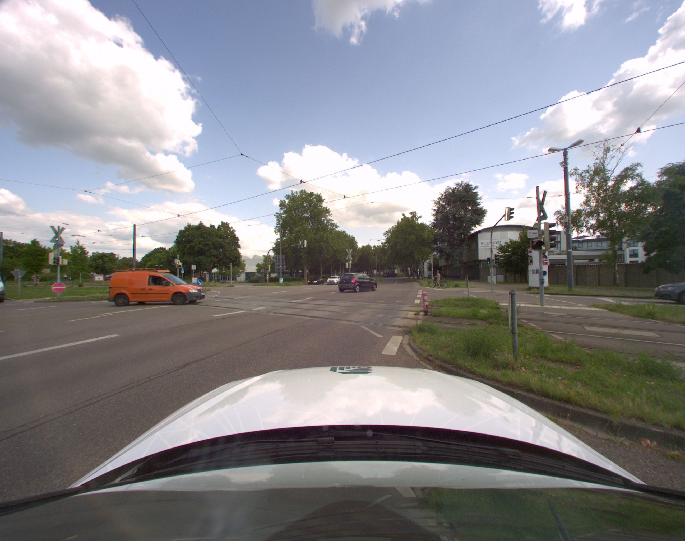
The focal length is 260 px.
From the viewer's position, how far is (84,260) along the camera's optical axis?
3635cm

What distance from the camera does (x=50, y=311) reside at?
11.8 m

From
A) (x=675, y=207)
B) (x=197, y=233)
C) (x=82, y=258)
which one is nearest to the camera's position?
(x=675, y=207)

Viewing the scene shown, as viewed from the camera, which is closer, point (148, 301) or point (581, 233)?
point (148, 301)

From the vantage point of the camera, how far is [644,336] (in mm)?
5899

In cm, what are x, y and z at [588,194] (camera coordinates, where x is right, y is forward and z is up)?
(2398, 2550, 734)

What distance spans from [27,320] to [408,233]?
4438cm

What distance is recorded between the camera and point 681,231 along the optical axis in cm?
1834

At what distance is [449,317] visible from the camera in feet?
29.0

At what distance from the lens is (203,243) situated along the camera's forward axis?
4876cm

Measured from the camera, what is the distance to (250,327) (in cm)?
719

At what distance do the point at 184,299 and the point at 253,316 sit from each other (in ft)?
22.3

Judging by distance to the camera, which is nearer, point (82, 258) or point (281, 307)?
point (281, 307)

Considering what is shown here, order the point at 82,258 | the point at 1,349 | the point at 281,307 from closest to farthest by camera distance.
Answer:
the point at 1,349, the point at 281,307, the point at 82,258

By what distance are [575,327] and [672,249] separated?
2219cm

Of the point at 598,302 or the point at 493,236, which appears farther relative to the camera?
the point at 493,236

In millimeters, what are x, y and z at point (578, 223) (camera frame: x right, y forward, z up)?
(21680, 24052, 4196)

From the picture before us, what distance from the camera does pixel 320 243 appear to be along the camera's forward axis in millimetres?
47089

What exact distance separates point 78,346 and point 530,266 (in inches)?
1120

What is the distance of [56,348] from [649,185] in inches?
1424

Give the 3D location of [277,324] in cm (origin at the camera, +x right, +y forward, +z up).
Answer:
(-206, 757, -162)

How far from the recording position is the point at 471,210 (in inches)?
1721

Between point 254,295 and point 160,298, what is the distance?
21.7 ft
